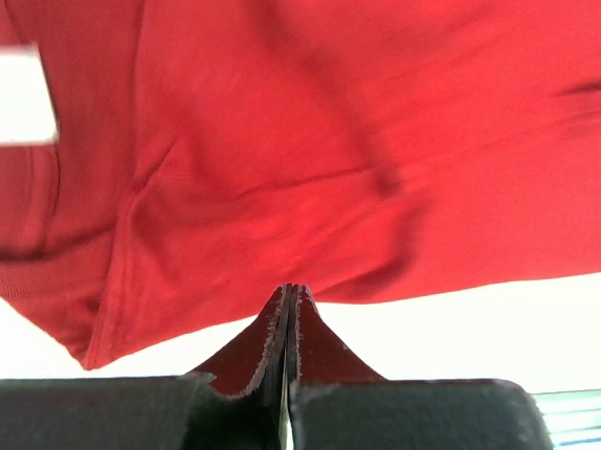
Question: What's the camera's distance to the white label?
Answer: The camera's distance to the white label comes out to 14.3 cm.

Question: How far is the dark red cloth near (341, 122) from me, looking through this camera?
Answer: The dark red cloth near (341, 122) has a depth from the camera of 17.1 cm.

